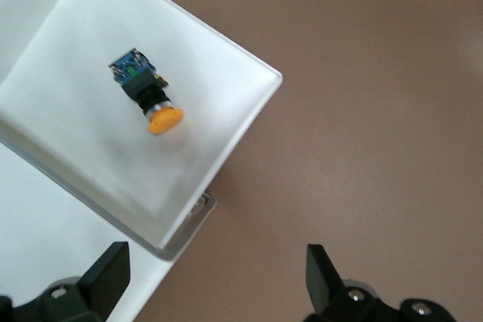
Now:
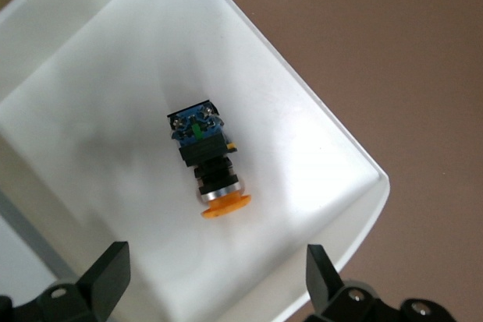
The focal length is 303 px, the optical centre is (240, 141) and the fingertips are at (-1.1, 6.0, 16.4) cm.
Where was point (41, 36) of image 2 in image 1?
[14, 33]
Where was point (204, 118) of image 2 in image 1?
[135, 62]
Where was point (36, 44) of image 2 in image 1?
[11, 40]
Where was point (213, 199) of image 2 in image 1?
[152, 115]
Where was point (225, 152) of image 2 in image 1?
[154, 81]
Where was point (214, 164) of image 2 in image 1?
[149, 91]
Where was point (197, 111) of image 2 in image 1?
[128, 58]
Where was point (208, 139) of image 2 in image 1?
[140, 74]
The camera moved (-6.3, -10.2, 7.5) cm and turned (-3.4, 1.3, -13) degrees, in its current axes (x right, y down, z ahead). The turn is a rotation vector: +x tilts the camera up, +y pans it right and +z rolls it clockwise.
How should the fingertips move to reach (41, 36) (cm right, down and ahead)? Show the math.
Same point in image 1: (14, 33)
Lens distortion: small
With the camera's turn undone = (14, 33) rotated by (3.4, -1.3, 13) degrees = (30, -41)
Disparity in y = -41 − 36 = -77 px
Pixels from centre = -41 − 141 = -182 px
Depth = (focal length × move down − pixels from centre × move ahead) / disparity = (303 × (-10.2) − (-182) × 7.5) / (-77) = (-3090.6 − (-1365)) / (-77) = -1725.6 / (-77) = 22.4 cm
Right of the camera ≈ -14.9 cm
Down from the camera ≈ -7.9 cm
Offset = (right, down, depth) − fingertips = (-14.9, -7.9, 22.4) − (-1.1, 6.0, 16.4) = (-13.8, -13.9, 6.0) cm
Is that point where the fingertips would close? no
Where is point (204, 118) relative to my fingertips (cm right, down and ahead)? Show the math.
Same point in image 1: (135, 62)
Lens distortion: small
With the camera's turn undone = (135, 62) rotated by (3.4, -1.3, 13) degrees = (148, 19)
Disparity in y = 19 − 118 = -99 px
Pixels from centre = 19 − 141 = -122 px
Depth = (focal length × move down − pixels from centre × move ahead) / disparity = (303 × (-10.2) − (-122) × 7.5) / (-99) = (-3090.6 − (-915)) / (-99) = -2175.6 / (-99) = 22.0 cm
Right of the camera = (x − centre x) × depth / focal length = (204 − 240) × 22.0 / 303 = -2.6 cm
Down from the camera = (y − centre y) × depth / focal length = (118 − 141) × 22.0 / 303 = -1.7 cm
Offset = (right, down, depth) − fingertips = (-2.6, -1.7, 22.0) − (-1.1, 6.0, 16.4) = (-1.5, -7.7, 5.6) cm
Is that point where the fingertips would close? no
